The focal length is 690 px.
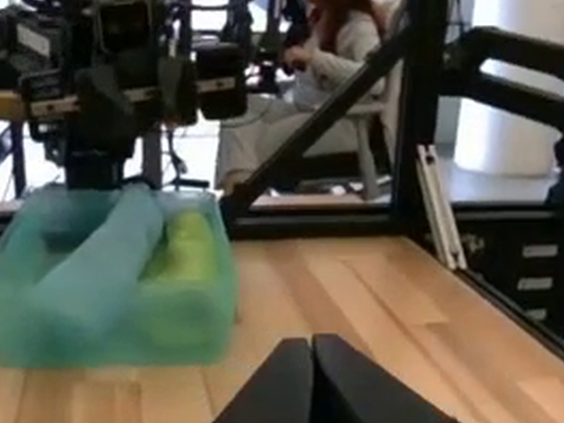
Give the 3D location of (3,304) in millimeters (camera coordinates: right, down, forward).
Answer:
(-190, 63, 456)

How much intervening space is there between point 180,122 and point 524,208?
0.508m

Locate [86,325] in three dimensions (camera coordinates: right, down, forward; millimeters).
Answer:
(-137, 80, 473)

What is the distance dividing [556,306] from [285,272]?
1.376 ft

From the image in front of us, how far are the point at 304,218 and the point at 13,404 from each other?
44.3 centimetres

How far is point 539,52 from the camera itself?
768 millimetres

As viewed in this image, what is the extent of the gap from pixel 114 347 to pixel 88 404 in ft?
0.191

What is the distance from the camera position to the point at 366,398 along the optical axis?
8.1 centimetres

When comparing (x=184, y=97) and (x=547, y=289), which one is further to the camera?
(x=547, y=289)

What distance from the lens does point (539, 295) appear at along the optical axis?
89.4 centimetres

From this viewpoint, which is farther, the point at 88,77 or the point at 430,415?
the point at 88,77

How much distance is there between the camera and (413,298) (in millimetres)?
635

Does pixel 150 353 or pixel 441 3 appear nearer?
pixel 150 353

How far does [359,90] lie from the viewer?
790 millimetres

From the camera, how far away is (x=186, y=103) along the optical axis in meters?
0.578

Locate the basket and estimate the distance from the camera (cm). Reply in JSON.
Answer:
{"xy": [107, 315], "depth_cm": 47.5}

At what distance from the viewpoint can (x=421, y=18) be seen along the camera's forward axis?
76.8 cm

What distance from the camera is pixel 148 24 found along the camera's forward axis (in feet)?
1.874
